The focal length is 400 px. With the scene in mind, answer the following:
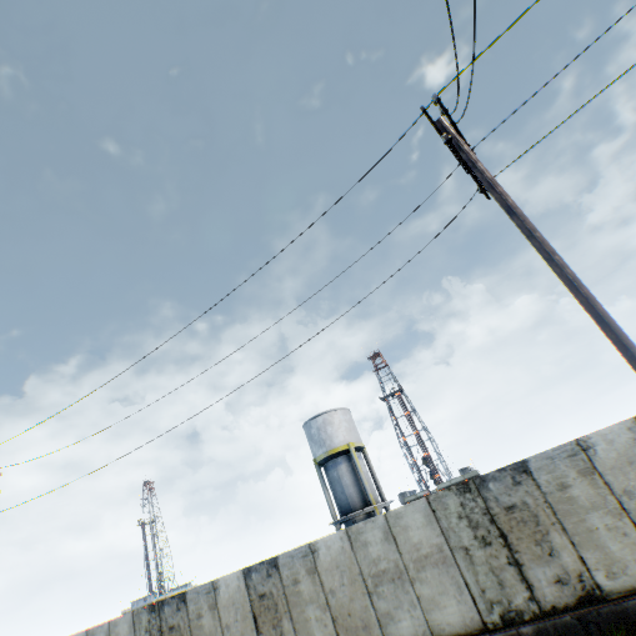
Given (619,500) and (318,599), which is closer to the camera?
(619,500)

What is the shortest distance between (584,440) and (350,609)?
23.2ft

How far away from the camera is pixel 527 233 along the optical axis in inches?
273

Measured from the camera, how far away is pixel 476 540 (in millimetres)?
9415

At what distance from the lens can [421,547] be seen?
9841 mm

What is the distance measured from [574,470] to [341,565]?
20.3ft

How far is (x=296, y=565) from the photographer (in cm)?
1100

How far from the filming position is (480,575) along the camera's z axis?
360 inches

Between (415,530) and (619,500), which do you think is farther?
(415,530)

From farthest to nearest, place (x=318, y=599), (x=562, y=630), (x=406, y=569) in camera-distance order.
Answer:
1. (x=318, y=599)
2. (x=406, y=569)
3. (x=562, y=630)

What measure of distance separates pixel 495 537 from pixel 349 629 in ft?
14.5

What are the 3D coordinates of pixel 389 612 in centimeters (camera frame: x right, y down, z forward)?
(174, 736, 965)

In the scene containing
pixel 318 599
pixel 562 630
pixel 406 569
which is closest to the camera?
pixel 562 630

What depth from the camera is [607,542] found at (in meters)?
8.45

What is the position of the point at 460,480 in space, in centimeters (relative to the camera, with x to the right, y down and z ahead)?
(2344, 2739, 6669)

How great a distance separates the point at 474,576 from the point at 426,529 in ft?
4.46

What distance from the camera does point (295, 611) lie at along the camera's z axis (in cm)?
1059

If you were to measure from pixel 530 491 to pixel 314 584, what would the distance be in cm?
614

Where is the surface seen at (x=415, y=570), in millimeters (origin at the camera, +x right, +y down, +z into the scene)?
(2379, 6300, 9731)

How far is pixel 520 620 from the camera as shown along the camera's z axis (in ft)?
28.2

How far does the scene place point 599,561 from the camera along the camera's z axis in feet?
27.6

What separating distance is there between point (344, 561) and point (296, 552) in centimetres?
147

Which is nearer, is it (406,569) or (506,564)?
(506,564)
